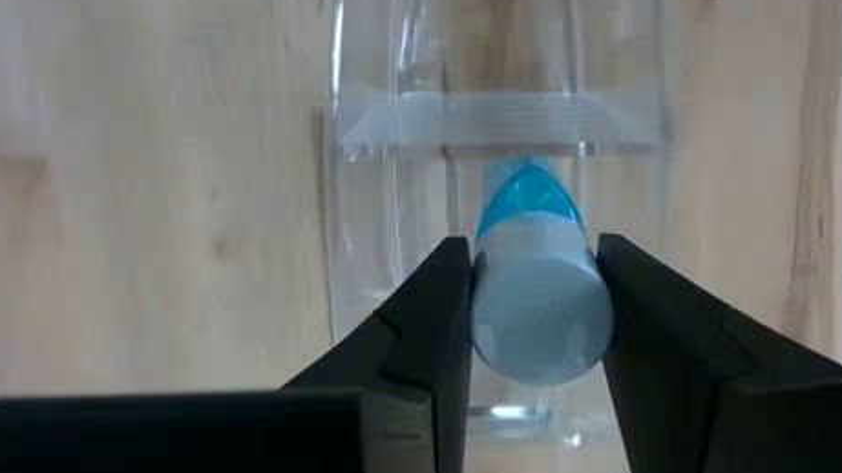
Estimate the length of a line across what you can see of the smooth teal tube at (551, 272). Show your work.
Physical size ≈ 1.9 cm
Edges: (475, 272), (599, 272)
Size in the image = 599 − 475 = 124 px
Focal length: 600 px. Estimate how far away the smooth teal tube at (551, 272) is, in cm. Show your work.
Distance = focal length × physical size / size in the image = 600 × 1.9 / 124 = 9.2 cm
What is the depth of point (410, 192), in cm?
20.1
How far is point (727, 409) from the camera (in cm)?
5.8
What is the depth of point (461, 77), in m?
0.19
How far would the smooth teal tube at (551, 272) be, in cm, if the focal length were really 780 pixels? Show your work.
Distance = focal length × physical size / size in the image = 780 × 1.9 / 124 = 12.0 cm
